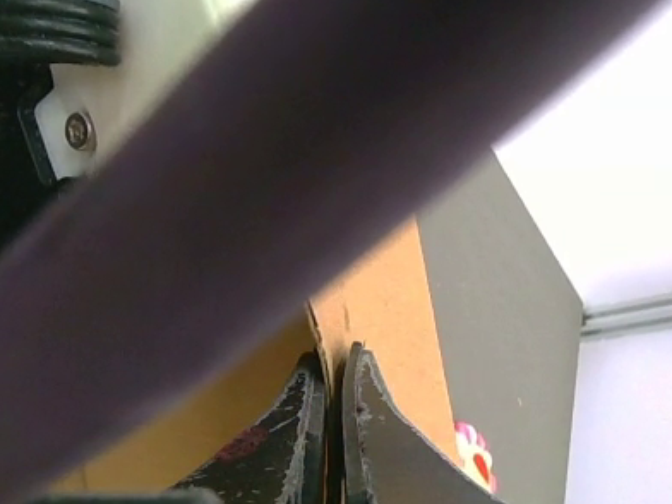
the spot at (258, 486) depth value (cm)	7.6
3D dist the spot at (611, 299) to the spot at (306, 470) (cm)	82.0
shallower of the spot at (306, 470) and the spot at (448, 350)	spot at (306, 470)
nearest to cam (the spot at (566, 333)|the spot at (460, 362))	spot at (460, 362)
the spot at (633, 402) depth (cm)	73.2
the spot at (566, 333)–the spot at (633, 402) distance (cm)	10.7
distance from camera to the spot at (611, 299) (cm)	82.6
